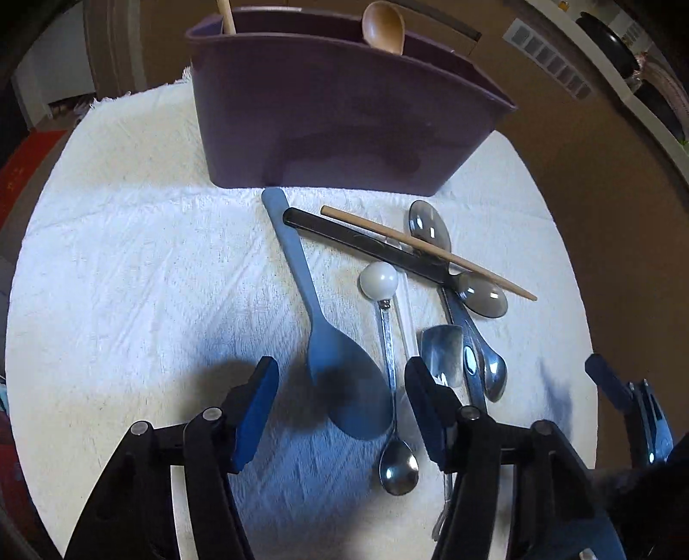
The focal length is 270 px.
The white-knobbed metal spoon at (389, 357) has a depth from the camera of 5.9 inches.
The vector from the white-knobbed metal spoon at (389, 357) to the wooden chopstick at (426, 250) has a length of 2.9 inches.
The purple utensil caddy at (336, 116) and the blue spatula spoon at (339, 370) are 5.2 inches apart.
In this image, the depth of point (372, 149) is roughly 5.7 inches.
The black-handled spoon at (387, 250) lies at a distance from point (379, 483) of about 5.6 inches.
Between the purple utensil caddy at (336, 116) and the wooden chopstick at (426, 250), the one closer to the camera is the purple utensil caddy.
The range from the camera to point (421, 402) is 3.8 inches.
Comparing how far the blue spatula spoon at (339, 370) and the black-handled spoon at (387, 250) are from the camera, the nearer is the blue spatula spoon.
